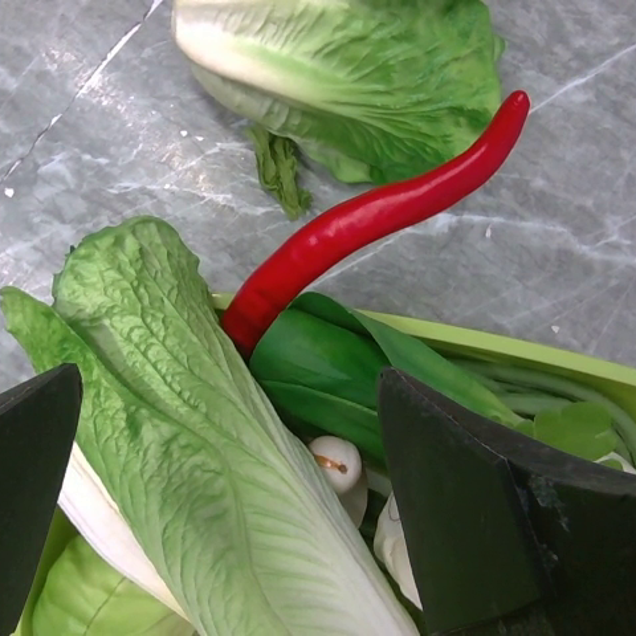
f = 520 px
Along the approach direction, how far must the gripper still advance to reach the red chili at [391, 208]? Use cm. 8.1 centimeters
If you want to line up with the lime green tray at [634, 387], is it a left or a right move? right
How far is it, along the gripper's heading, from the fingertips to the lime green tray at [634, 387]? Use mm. 59 millimeters
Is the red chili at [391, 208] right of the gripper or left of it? right
